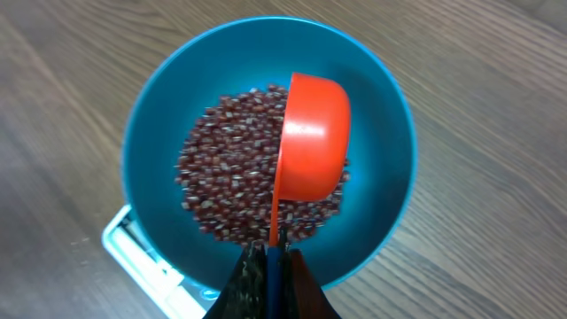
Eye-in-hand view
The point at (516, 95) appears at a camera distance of 26.9 cm.
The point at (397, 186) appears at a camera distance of 16.3 cm.
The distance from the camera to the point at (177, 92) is 19.9 cm.
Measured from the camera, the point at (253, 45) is 20.1 cm away.
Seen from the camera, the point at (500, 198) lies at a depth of 24.7 cm.
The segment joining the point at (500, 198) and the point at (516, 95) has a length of 10.2 cm.
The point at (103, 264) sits 25.2 cm from the camera.
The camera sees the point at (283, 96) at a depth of 22.7 cm.
